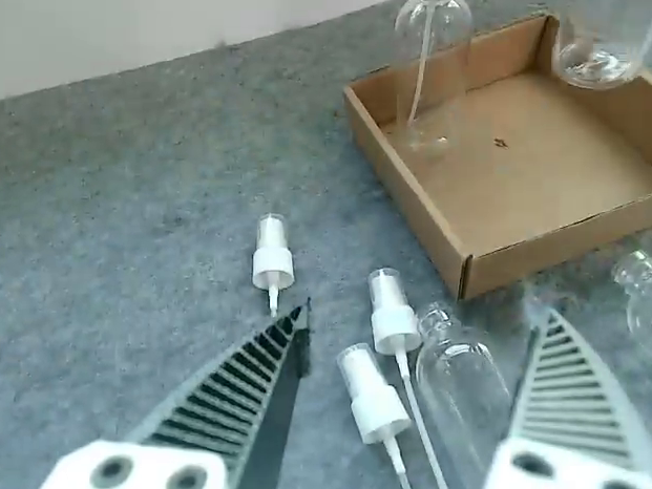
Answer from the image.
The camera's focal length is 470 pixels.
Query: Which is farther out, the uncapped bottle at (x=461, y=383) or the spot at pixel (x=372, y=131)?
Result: the spot at pixel (x=372, y=131)
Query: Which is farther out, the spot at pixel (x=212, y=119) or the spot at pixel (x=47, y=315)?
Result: the spot at pixel (x=212, y=119)
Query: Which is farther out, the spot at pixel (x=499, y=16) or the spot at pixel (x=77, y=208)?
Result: the spot at pixel (x=499, y=16)
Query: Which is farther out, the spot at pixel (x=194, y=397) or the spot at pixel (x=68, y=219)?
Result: the spot at pixel (x=68, y=219)
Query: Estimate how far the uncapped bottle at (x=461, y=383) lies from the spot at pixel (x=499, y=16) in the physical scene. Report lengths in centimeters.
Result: 31.3 centimetres
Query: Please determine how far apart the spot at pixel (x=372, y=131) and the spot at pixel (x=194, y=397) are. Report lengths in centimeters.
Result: 21.4 centimetres
